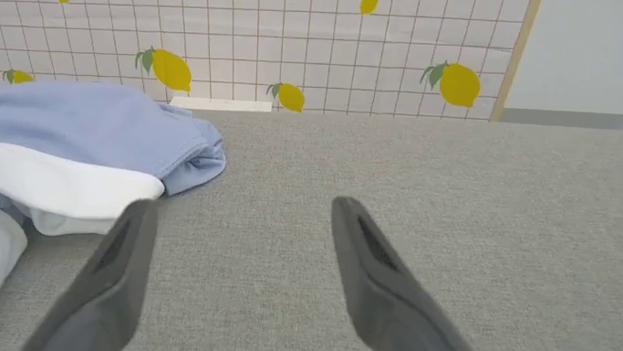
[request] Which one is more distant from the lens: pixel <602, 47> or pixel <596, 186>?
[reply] pixel <602, 47>
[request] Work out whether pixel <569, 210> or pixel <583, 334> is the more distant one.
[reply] pixel <569, 210>
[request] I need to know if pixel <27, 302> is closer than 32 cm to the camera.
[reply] yep
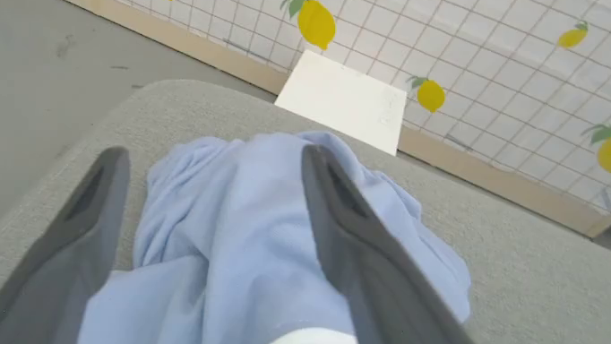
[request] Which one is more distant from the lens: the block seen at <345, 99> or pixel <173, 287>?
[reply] block seen at <345, 99>
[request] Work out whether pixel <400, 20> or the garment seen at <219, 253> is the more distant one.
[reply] pixel <400, 20>
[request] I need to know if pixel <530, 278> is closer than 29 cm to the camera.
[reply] nope
